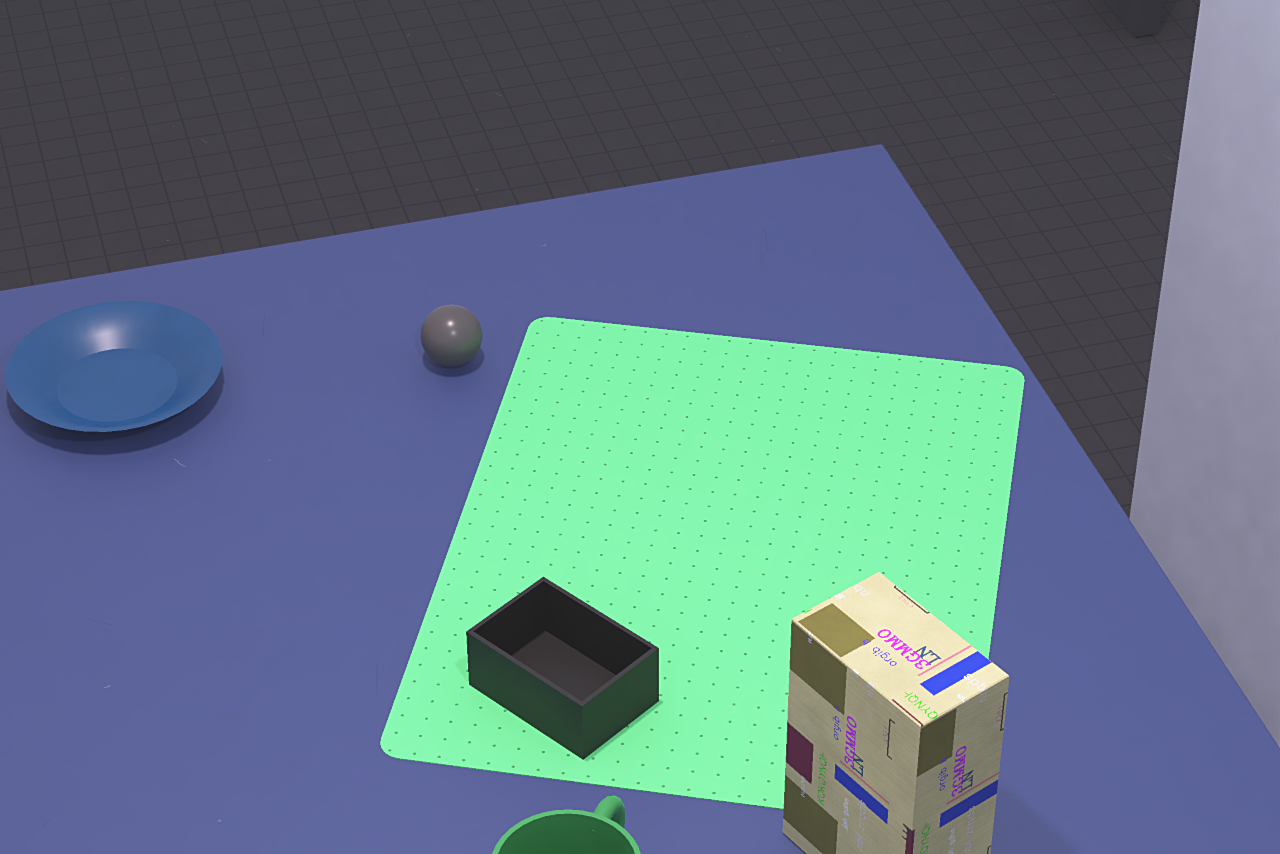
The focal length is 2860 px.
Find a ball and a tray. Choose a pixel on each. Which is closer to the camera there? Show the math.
Ball: at (451, 335), depth ~ 195.3 cm
Tray: at (563, 667), depth ~ 174.1 cm
Depths: 174.1 < 195.3
Closer: tray
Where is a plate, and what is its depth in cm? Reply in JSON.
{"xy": [113, 366], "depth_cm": 197.6}
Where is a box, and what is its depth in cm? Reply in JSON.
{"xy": [889, 729], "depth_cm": 149.6}
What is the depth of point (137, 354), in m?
1.987
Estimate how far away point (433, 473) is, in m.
1.892
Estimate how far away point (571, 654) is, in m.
1.750
